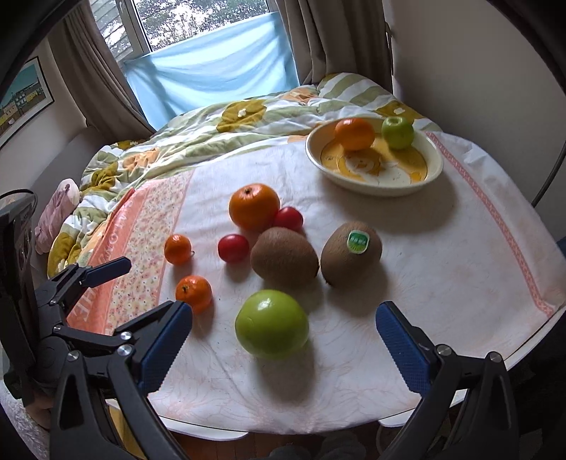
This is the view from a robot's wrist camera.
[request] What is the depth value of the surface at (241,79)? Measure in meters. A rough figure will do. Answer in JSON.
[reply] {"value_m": 1.15}
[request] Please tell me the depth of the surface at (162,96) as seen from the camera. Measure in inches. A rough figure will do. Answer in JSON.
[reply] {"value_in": 44}
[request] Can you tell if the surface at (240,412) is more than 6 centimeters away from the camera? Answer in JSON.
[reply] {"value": true}
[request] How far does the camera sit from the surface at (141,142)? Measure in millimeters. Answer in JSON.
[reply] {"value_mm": 1155}
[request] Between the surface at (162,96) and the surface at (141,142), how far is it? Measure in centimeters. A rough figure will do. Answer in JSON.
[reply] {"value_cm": 38}
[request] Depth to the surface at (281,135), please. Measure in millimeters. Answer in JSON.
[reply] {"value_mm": 744}
